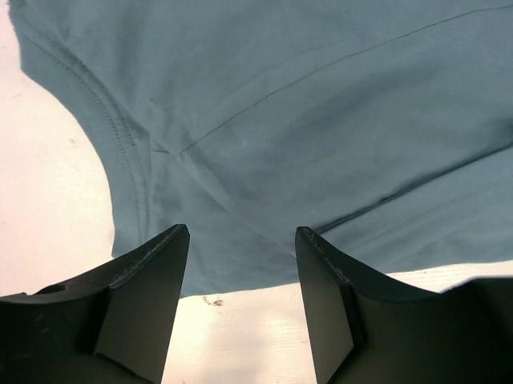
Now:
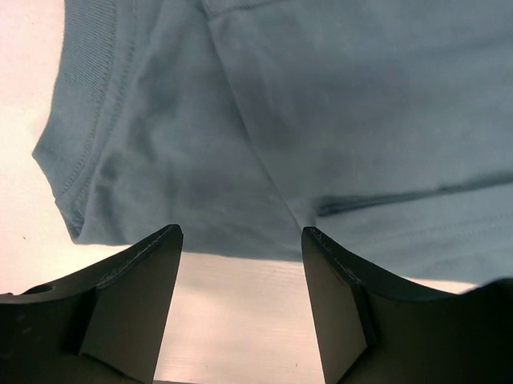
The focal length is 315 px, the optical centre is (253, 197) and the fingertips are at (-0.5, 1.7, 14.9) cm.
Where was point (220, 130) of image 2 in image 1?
[210, 209]
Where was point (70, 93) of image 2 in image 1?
[121, 215]
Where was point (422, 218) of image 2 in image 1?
[374, 226]
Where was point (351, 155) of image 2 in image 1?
[301, 198]
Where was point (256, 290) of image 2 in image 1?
[287, 310]
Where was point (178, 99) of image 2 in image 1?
[179, 199]
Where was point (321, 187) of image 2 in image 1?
[292, 225]
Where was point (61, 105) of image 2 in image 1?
[119, 222]
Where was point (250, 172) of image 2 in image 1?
[241, 229]
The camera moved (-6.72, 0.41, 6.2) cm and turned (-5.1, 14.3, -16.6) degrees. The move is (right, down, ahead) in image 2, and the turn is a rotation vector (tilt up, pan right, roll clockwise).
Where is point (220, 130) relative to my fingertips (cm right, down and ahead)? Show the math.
Match in image 1: (210, 209)
Lens distortion: small
Without the rotation = (210, 209) rotated by (5.1, -14.3, 16.6) degrees = (129, 155)
Disparity in x = 129 - 220 = -91 px
Pixels from centre = 129 - 253 = -124 px
Depth = (focal length × move right - pixels from centre × move ahead) / disparity = (315 × (-6.72) - (-124) × 6.2) / (-91) = (-2116.8 - (-768.8)) / (-91) = -1348 / (-91) = 14.8 cm
Right of the camera = (x - centre x) × depth / focal length = (220 - 253) × 14.8 / 315 = -1.6 cm
Down from the camera = (y - centre y) × depth / focal length = (130 - 197) × 14.8 / 315 = -3.1 cm
From the fingertips = (right, down, depth) - fingertips = (-1.6, -3.1, 14.8) - (-0.5, 1.7, 14.9) = (-1.1, -4.8, -0.1) cm
Would the fingertips close on that exact spot? no
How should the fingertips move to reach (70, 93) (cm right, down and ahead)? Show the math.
Match in image 1: (121, 215)
Lens distortion: small
Without the rotation = (121, 215) rotated by (5.1, -14.3, 16.6) degrees = (20, 131)
Disparity in x = 20 - 70 = -50 px
Pixels from centre = 20 - 253 = -233 px
Depth = (focal length × move right - pixels from centre × move ahead) / disparity = (315 × (-6.72) - (-233) × 6.2) / (-50) = (-2116.8 - (-1444.6)) / (-50) = -672.2 / (-50) = 13.4 cm
Right of the camera = (x - centre x) × depth / focal length = (70 - 253) × 13.4 / 315 = -7.8 cm
Down from the camera = (y - centre y) × depth / focal length = (93 - 197) × 13.4 / 315 = -4.4 cm
From the fingertips = (right, down, depth) - fingertips = (-7.8, -4.4, 13.4) - (-0.5, 1.7, 14.9) = (-7.3, -6.1, -1.5) cm
Would the fingertips close on that exact spot? no
